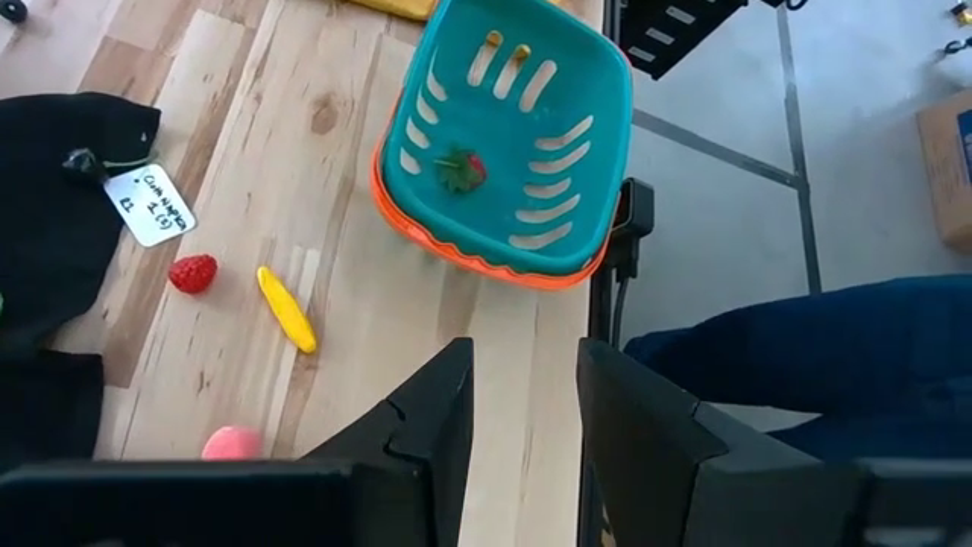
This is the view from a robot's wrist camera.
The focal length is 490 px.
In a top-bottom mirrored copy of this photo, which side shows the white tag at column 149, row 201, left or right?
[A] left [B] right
A
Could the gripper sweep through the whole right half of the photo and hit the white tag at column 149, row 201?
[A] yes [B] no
B
